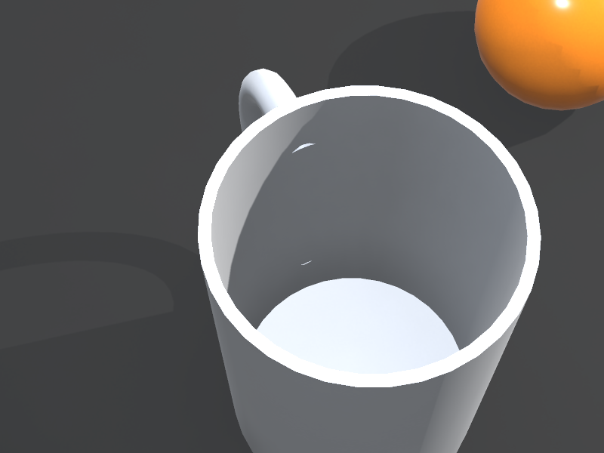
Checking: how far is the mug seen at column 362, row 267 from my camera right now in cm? 32.9 cm.
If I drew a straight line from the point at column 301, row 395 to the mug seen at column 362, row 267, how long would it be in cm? 11.0 cm.
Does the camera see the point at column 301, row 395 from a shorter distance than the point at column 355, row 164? Yes.
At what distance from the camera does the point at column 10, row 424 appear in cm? 31.8 cm.
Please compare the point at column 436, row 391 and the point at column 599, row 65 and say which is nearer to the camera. The point at column 436, row 391.
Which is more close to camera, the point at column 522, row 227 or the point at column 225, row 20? The point at column 522, row 227.
